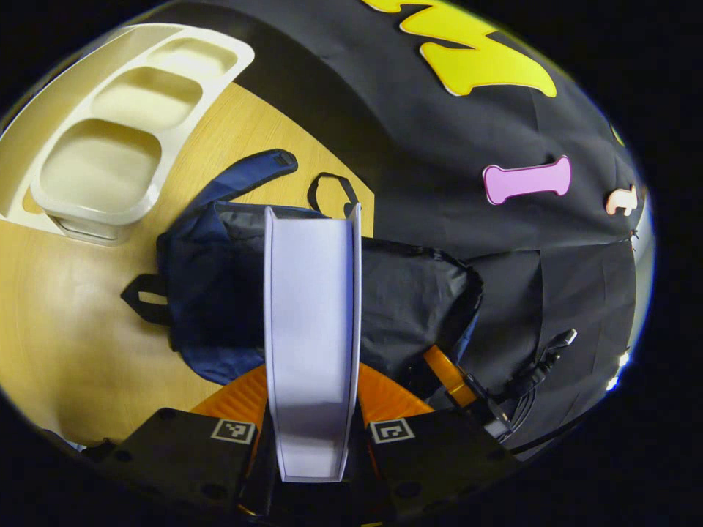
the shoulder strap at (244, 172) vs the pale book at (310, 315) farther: the shoulder strap
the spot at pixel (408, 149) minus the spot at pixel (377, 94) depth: 5.9 inches
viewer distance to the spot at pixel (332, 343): 3.7 inches
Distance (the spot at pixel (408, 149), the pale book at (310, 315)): 20.0 inches
